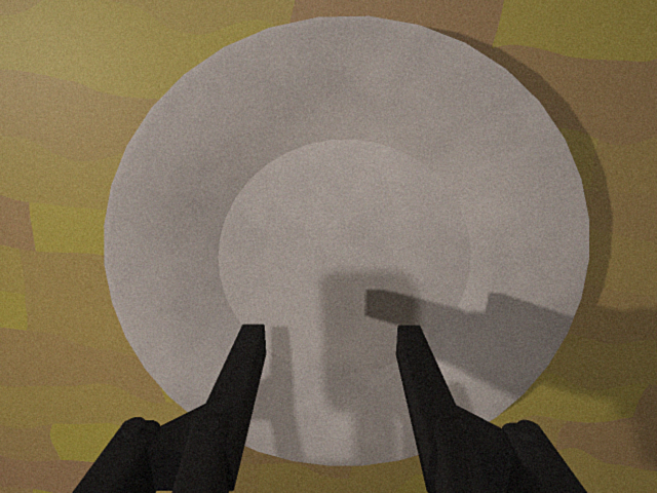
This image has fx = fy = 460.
### depth of the spot at x=561, y=234
Answer in a sentence.
The estimated depth of the spot at x=561, y=234 from the camera is 16.2 centimetres.

### Any idea how far the spot at x=288, y=146 is from the plate near x=347, y=231? Reply in plain English.
Straight-line distance, the spot at x=288, y=146 to the plate near x=347, y=231: 3.9 centimetres.

### Work out how far the plate near x=347, y=231 is from the camera's viewpoint. Answer in a sentence.
The range from the camera to the plate near x=347, y=231 is 17.4 centimetres.

### the depth at the spot at x=286, y=204? Answer in a sentence.
The camera sees the spot at x=286, y=204 at a depth of 17.1 centimetres.

### Looking at this photo, what's the depth of the spot at x=288, y=146? Answer in a sentence.
The camera sees the spot at x=288, y=146 at a depth of 16.3 centimetres.

### Report the depth value at the spot at x=58, y=123. Answer in a sentence.
The image puts the spot at x=58, y=123 at a depth of 16.5 centimetres.

